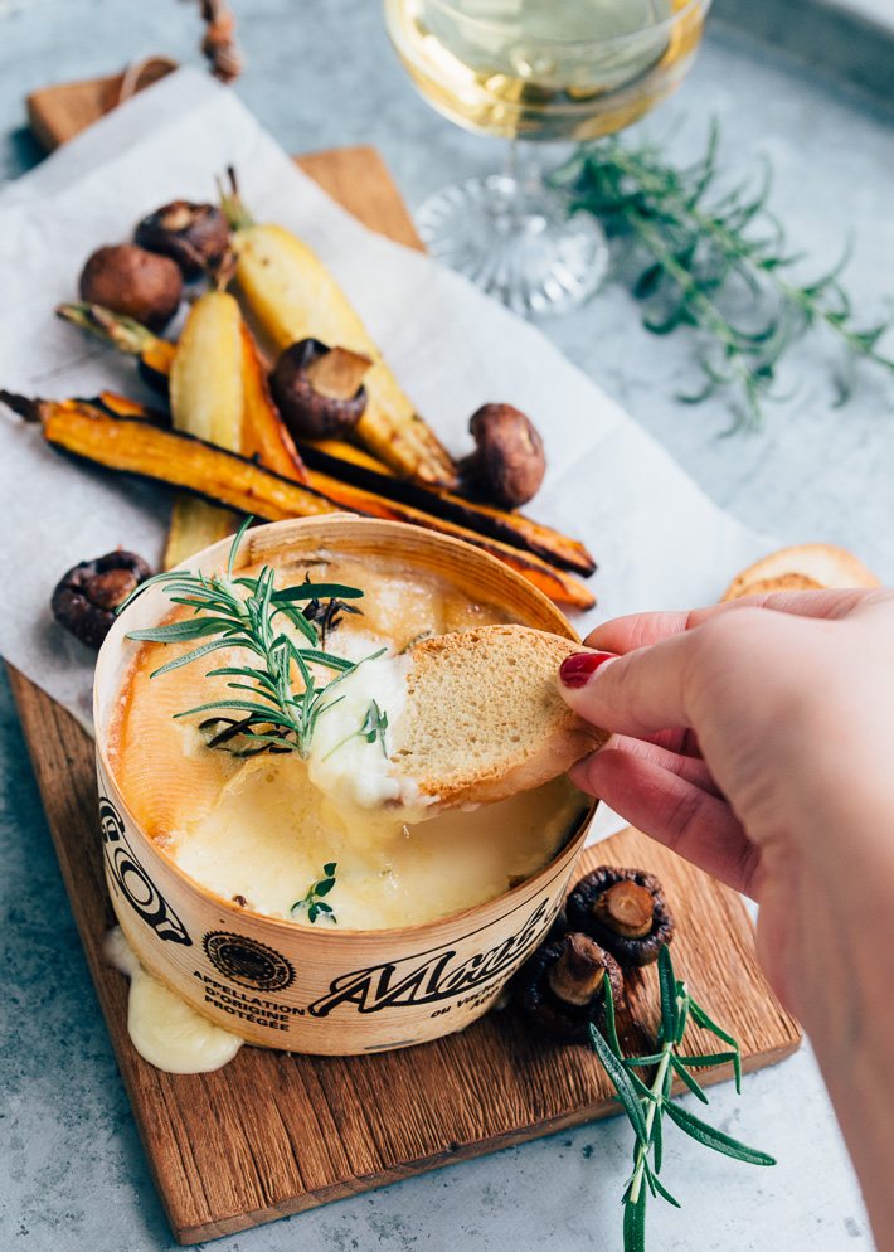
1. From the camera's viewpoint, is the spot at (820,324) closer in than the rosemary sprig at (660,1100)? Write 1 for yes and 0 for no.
0
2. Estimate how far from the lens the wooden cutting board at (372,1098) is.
43.8 cm
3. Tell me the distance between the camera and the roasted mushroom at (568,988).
44.0 cm
